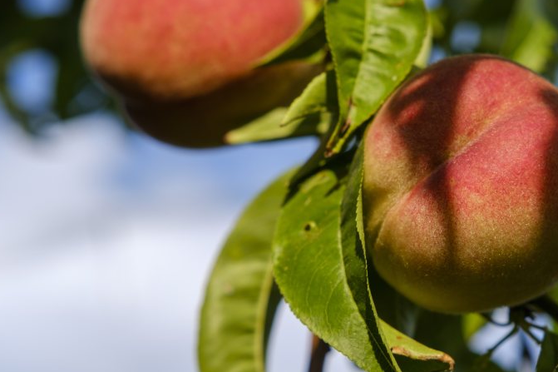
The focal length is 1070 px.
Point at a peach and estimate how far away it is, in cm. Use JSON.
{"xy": [481, 185], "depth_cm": 28.2}
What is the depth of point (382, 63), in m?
0.308
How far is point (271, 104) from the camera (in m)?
0.379
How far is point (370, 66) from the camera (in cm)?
30.6
